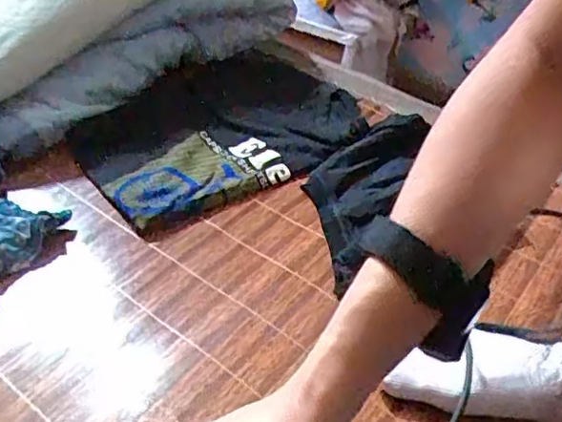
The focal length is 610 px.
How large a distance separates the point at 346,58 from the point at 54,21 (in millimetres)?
657

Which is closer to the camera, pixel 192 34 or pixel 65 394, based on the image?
pixel 65 394

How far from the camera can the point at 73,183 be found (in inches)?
25.82

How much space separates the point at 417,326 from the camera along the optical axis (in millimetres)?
347

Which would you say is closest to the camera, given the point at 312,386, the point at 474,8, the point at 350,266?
the point at 312,386

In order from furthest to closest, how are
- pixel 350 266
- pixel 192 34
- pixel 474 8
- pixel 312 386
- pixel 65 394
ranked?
pixel 474 8, pixel 192 34, pixel 350 266, pixel 65 394, pixel 312 386

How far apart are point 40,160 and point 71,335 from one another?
0.229m

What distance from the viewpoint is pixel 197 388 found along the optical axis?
0.487m

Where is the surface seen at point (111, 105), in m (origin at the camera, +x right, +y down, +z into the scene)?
(-0.202, -0.125, 0.724)

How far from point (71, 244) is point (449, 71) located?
36.14 inches

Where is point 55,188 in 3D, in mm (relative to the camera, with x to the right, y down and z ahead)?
(-241, -24, 649)

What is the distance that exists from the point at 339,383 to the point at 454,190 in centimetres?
12.1

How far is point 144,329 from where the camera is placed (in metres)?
0.526

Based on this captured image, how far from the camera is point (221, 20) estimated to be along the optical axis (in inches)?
31.74

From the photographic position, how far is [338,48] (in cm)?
122.1

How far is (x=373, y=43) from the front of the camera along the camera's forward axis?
1204 mm

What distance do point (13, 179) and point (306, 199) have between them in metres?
0.309

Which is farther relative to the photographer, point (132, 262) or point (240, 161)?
point (240, 161)

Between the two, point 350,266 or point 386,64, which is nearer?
point 350,266

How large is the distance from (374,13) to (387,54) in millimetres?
85

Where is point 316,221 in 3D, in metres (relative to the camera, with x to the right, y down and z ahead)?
(0.037, 0.010, 0.640)

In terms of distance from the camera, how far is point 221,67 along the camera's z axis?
32.93 inches

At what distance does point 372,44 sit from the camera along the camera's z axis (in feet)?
3.948
